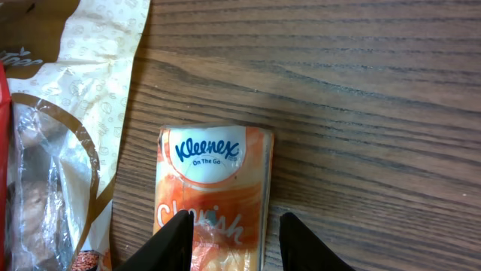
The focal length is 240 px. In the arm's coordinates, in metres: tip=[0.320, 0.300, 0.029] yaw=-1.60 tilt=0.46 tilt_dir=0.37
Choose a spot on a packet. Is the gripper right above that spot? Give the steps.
Packet: pixel (213, 180)
Where the gripper would land: (242, 215)
Offset right in the image ≈ -0.013 m
Offset up in the image ≈ 0.015 m
Image right, in the arm's axes = (cos(yaw), sin(yaw)) = (cos(-1.60), sin(-1.60)) = (-0.029, -1.000)
Image up, in the arm's axes = (-sin(yaw), cos(yaw)) = (1.000, -0.029)
Move = offset right · image right + offset up · image up = -0.013 · (-0.029, -1.000) + 0.015 · (1.000, -0.029) = (0.015, 0.013) m
Target = tip + move = (0.320, 0.300) + (0.015, 0.013) = (0.335, 0.313) m
Distance to move = √(0.015² + 0.013²) = 0.01985 m
Lined up (within 0.02 m)? 0.01985 < 0.02, so yes
